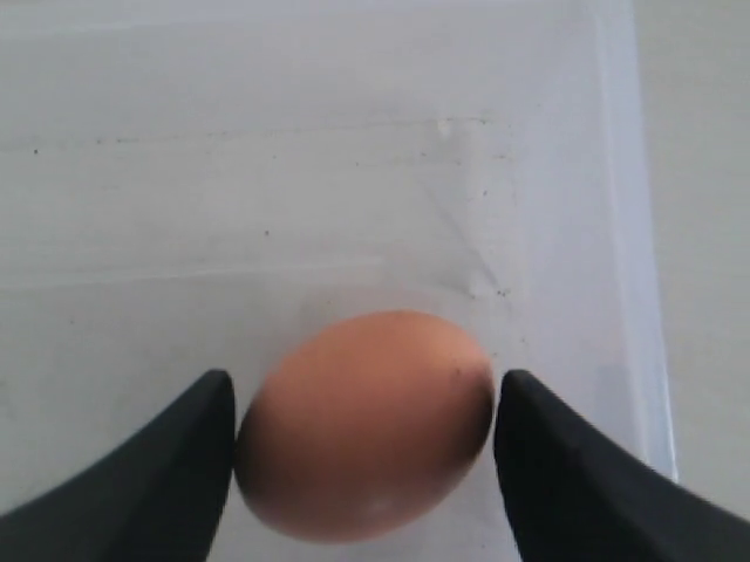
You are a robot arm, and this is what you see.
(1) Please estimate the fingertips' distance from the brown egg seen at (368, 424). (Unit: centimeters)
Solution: Around 1.7 cm to the brown egg seen at (368, 424).
